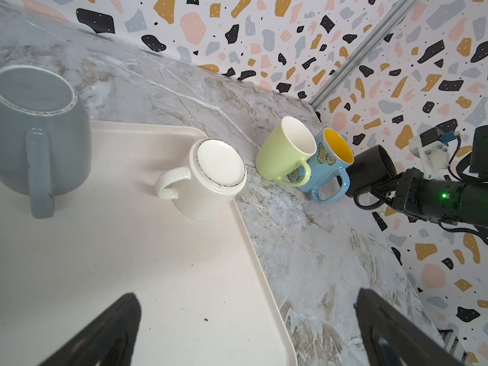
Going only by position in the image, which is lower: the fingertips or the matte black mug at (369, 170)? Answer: The fingertips
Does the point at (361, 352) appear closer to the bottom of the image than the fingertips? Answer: Yes
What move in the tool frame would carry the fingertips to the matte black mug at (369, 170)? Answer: 24.2 centimetres to the right / 9.9 centimetres down / 34.1 centimetres forward
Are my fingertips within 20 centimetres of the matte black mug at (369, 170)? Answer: No
